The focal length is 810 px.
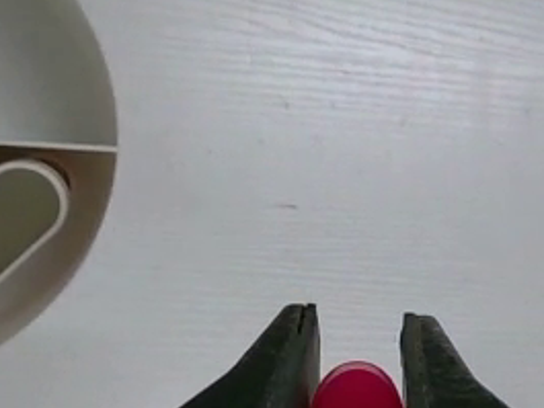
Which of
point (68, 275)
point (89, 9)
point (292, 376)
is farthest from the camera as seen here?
point (89, 9)

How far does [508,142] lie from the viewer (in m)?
0.378

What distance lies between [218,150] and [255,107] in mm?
24

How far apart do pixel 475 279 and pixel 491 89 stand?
92 mm

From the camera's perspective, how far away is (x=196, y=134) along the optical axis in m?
0.348

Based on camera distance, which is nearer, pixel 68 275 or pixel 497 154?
pixel 68 275

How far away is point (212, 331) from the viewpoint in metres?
0.353

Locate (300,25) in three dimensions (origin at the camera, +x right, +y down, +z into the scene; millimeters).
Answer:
(13, -77, 355)

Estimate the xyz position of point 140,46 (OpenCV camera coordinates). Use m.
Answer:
(-0.052, -0.064, 0.341)

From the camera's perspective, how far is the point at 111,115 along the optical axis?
250mm

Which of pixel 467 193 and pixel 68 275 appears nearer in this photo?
pixel 68 275

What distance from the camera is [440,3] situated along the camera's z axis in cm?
36.8

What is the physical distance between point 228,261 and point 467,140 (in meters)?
0.125

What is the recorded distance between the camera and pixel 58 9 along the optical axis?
25.1 cm

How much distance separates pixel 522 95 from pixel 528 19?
37 millimetres

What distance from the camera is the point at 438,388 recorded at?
9.9cm

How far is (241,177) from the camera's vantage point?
35.3 cm

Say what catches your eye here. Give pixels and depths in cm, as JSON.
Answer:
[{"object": "bowl", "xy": [101, 85], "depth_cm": 25.2}]
